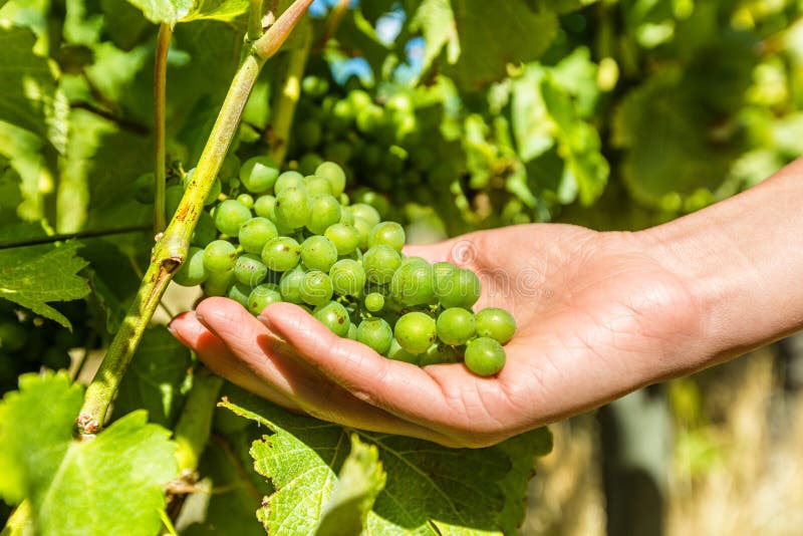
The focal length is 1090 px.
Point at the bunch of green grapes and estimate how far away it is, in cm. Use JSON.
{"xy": [336, 268], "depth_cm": 34.5}
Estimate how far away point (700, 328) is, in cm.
34.5
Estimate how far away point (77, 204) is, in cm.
44.1
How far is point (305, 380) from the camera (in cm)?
34.0
